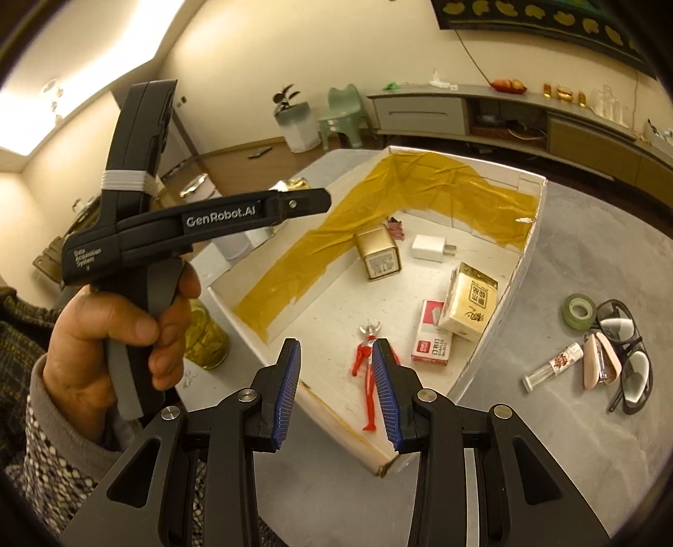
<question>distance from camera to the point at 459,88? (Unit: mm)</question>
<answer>1083 millimeters</answer>
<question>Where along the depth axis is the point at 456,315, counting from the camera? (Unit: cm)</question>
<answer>22.3 centimeters</answer>
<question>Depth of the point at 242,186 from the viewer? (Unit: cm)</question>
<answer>215.1 centimeters</answer>
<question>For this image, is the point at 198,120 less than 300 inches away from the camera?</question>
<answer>Yes</answer>
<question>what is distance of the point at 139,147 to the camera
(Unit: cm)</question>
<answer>8.9 centimeters</answer>
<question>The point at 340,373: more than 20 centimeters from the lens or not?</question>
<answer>Yes</answer>
